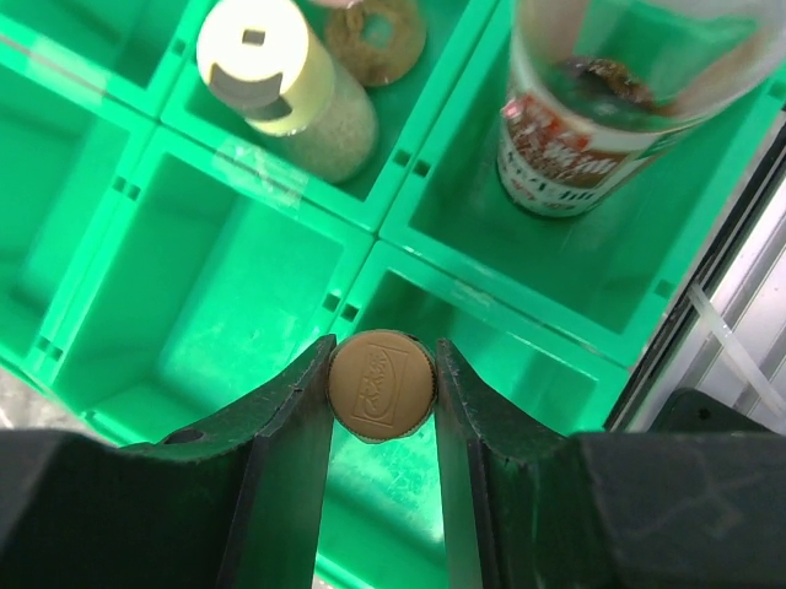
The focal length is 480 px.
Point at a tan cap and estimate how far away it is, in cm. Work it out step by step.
Position in the image: (381, 384)
Edge pixels: (382, 329), (382, 442)
Span in the image = 442 - 329 = 113 px
Actual span ~ 2.9 cm
Depth = focal length * actual span / span in the image = 480 * 2.9 / 113 = 12.3 cm
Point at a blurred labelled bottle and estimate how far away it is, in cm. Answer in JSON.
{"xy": [590, 123], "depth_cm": 12.5}
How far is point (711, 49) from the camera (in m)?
0.104
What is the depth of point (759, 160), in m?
0.261
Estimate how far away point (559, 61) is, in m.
0.118
